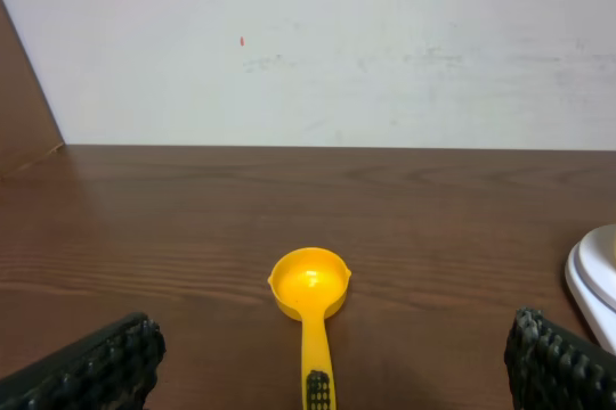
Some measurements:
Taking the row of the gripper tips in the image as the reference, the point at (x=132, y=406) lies below it.
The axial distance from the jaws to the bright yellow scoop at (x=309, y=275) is 199 millimeters.
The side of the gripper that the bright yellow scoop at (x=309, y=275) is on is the left.
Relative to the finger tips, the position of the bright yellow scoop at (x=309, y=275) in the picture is higher.
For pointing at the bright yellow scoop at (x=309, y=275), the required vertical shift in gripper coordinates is down.
